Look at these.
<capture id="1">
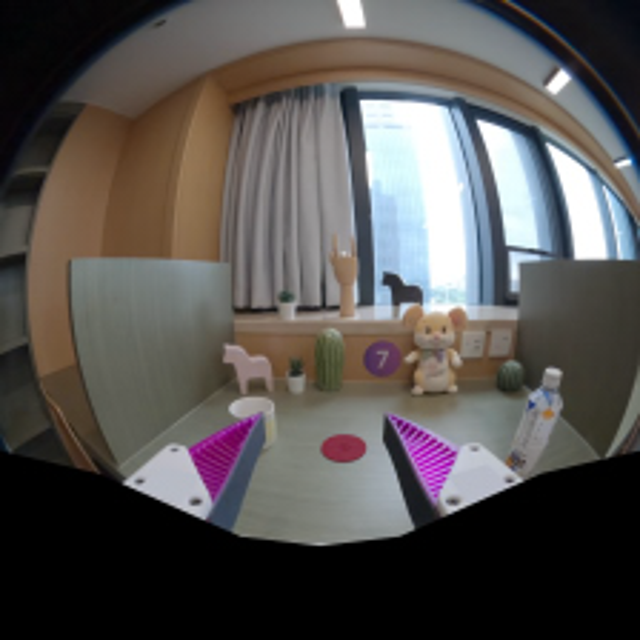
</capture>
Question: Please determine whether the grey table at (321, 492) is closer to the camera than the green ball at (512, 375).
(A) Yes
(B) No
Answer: A

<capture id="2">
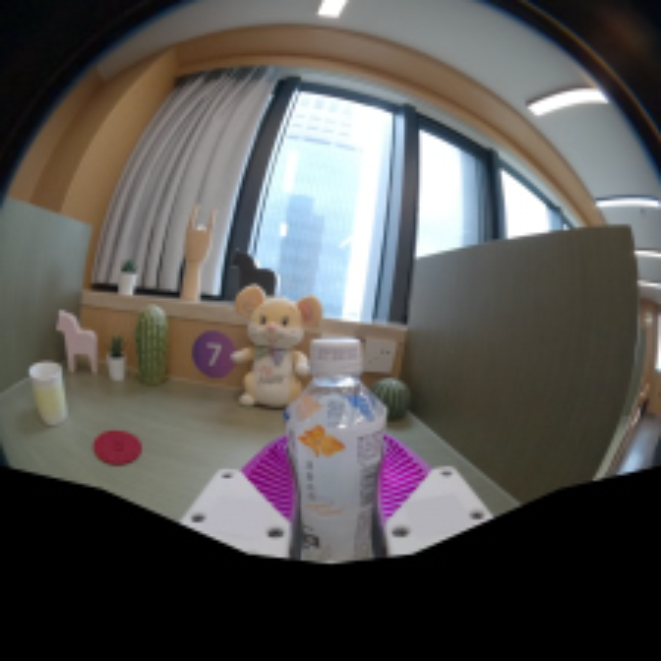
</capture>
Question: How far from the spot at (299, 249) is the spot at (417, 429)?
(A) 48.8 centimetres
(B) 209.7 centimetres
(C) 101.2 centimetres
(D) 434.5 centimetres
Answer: C

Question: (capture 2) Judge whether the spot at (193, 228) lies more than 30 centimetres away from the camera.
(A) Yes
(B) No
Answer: A

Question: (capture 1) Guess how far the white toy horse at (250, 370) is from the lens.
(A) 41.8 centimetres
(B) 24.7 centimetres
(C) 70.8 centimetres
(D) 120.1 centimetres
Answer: C

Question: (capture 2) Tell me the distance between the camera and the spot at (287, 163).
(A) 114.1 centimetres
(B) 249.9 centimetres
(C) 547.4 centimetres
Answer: A

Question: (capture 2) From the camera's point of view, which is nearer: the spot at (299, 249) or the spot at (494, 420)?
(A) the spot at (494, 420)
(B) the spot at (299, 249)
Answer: A

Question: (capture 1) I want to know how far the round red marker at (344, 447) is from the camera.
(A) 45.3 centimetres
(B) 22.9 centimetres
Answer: A

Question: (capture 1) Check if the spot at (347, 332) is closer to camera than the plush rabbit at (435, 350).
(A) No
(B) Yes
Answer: A

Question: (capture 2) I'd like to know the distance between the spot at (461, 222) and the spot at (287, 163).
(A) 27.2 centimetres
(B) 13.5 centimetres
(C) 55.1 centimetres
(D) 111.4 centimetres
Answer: D

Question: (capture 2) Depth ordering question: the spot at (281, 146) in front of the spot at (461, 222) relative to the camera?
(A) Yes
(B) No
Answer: A

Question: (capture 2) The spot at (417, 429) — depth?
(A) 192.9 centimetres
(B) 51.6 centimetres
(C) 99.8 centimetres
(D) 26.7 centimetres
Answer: B

